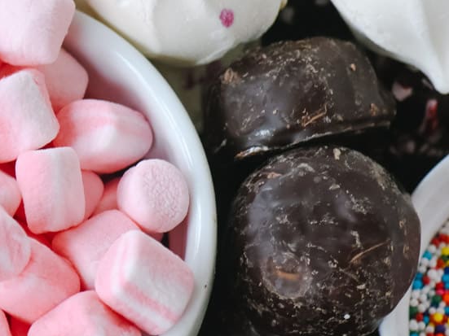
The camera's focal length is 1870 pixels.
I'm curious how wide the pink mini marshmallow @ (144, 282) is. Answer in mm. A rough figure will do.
12 mm

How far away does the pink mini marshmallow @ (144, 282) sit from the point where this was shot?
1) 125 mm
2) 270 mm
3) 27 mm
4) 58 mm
2)

